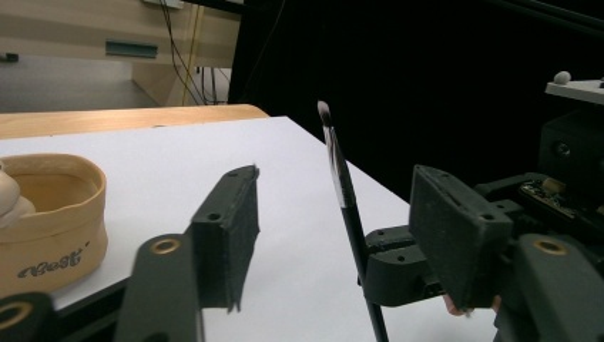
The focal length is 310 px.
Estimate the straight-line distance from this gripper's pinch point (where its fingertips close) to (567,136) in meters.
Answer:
0.12

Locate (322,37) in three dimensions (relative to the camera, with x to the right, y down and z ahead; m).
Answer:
(0.092, -0.616, 1.424)

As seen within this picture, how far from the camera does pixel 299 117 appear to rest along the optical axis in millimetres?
1580

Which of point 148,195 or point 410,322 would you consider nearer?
point 410,322

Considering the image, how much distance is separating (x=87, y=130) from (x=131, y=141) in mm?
78

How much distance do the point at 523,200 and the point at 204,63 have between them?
5.612ft

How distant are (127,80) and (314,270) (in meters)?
2.09

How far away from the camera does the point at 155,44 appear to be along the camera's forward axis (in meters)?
1.41

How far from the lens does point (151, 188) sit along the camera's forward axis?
1.120ft

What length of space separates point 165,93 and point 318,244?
166.5 centimetres

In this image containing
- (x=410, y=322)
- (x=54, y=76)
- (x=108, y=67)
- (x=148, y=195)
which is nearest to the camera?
(x=410, y=322)

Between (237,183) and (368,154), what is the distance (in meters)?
1.27

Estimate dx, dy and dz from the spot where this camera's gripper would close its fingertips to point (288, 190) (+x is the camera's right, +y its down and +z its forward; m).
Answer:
(-0.029, 0.019, 0.314)

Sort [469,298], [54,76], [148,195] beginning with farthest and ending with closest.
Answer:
[54,76]
[148,195]
[469,298]

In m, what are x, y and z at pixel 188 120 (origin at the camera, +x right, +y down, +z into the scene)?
(-0.196, -0.087, 0.532)

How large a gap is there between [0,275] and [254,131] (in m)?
0.39

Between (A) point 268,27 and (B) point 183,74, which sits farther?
(B) point 183,74

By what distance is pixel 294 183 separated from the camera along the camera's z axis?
0.45 m

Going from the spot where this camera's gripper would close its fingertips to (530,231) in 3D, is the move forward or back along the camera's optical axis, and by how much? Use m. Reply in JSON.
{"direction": "forward", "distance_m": 0.040}

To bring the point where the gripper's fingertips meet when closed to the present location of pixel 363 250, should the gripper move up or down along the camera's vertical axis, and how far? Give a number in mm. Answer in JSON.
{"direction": "down", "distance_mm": 23}

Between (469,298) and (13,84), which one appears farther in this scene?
(13,84)

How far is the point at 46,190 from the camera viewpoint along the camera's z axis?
0.758 feet

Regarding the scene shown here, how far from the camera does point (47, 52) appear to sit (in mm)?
1167

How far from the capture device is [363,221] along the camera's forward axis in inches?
16.70

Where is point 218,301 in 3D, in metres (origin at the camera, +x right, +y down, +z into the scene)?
(-0.020, 0.031, 0.074)

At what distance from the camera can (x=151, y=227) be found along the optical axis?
297 mm

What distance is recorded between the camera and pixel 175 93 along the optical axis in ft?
5.49
